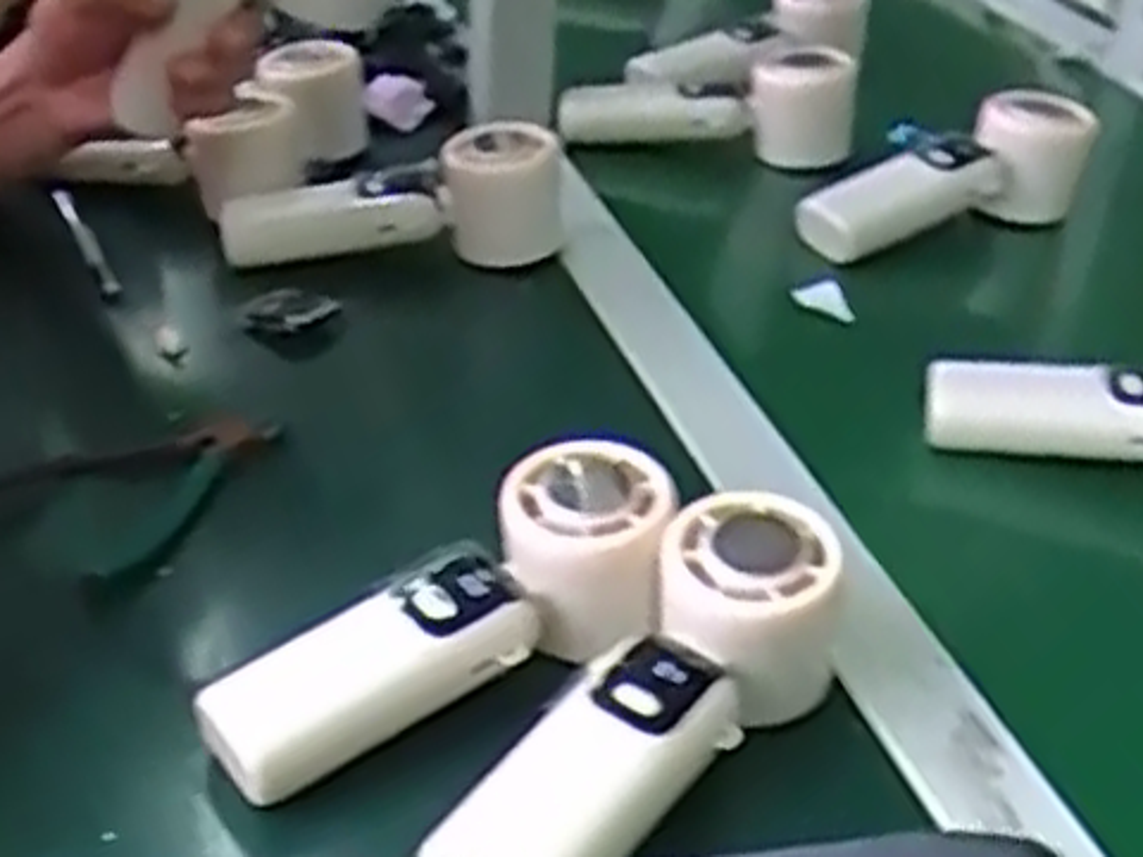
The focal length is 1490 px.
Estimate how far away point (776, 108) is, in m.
0.822
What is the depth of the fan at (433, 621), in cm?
47.7
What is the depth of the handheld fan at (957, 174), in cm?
77.7
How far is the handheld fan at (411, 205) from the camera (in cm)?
73.9
